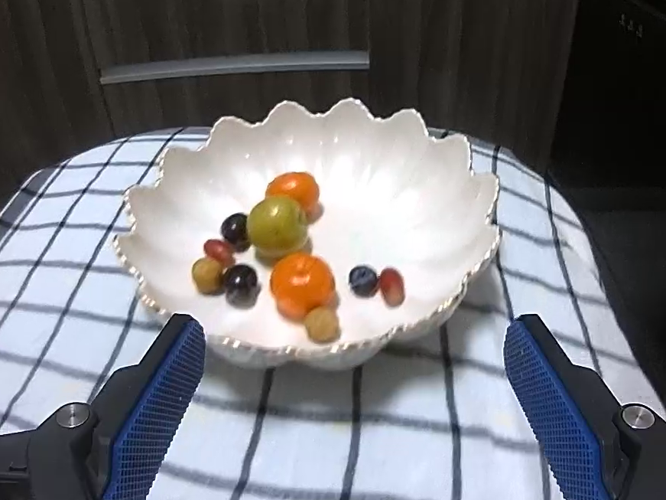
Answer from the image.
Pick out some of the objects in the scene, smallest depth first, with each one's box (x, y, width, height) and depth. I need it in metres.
- dark purple grape: [222, 264, 37, 44]; 0.324 m
- dark purple grape: [349, 265, 29, 33]; 0.333 m
- green round fruit: [247, 195, 60, 64]; 0.346 m
- dark purple grape: [220, 212, 30, 40]; 0.372 m
- white scalloped bowl: [112, 99, 387, 270]; 0.404 m

